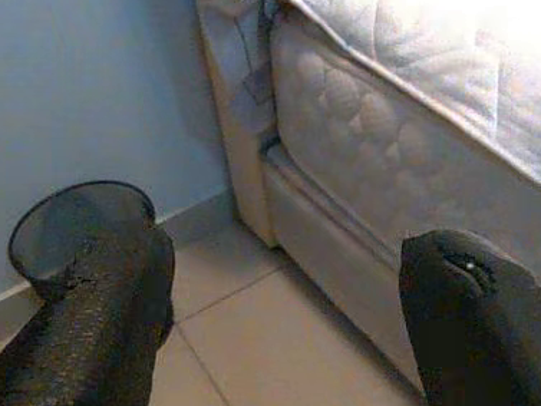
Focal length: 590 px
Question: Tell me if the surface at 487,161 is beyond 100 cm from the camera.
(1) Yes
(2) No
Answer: (2) No

